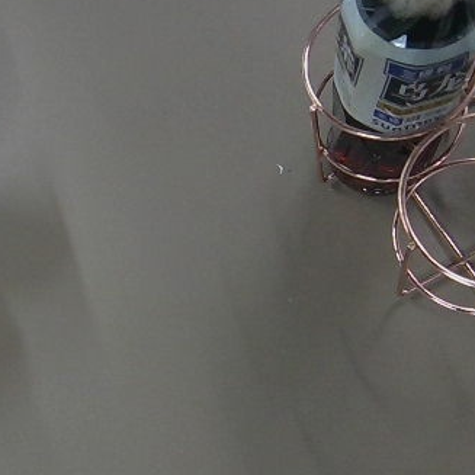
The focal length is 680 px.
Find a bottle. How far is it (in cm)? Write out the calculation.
Location: (421, 2)
Edge pixels: (340, 16), (471, 68)
Apparent span = √((471 − 340)² + (68 − 16)²) = 141 px
Actual span ≈ 5.8 cm
Depth = focal length × actual span ÷ apparent span = 680 × 5.8 ÷ 141 = 28.0 cm
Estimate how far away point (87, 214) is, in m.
0.48
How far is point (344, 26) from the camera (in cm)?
29.0
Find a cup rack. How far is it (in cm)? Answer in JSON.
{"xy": [448, 208], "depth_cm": 42.1}
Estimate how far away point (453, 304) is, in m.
0.41
